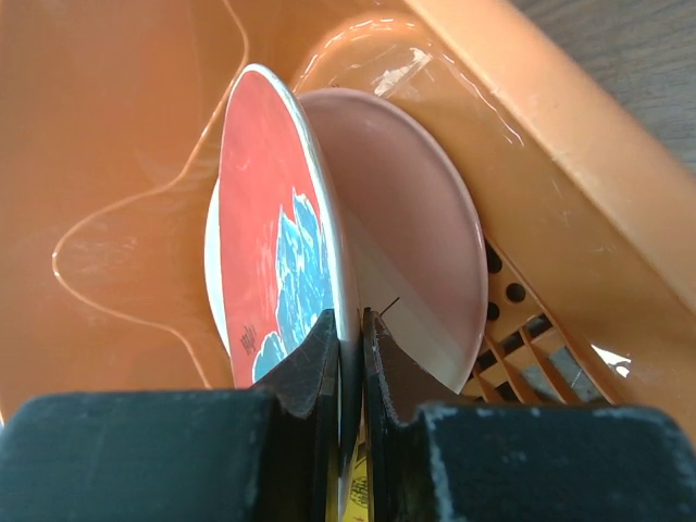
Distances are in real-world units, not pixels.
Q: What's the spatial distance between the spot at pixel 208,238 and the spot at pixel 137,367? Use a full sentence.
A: Going straight from the spot at pixel 208,238 to the spot at pixel 137,367 covers 0.10 m.
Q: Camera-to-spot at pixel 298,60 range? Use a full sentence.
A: Looking through the camera, the spot at pixel 298,60 is about 0.25 m away.
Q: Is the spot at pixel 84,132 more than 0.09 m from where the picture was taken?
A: yes
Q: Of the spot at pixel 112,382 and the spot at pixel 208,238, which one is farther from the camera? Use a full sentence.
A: From the camera's viewpoint, the farther of the spot at pixel 208,238 and the spot at pixel 112,382 is the spot at pixel 208,238.
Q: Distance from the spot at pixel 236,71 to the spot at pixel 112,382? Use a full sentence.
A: Going straight from the spot at pixel 112,382 to the spot at pixel 236,71 covers 0.20 m.
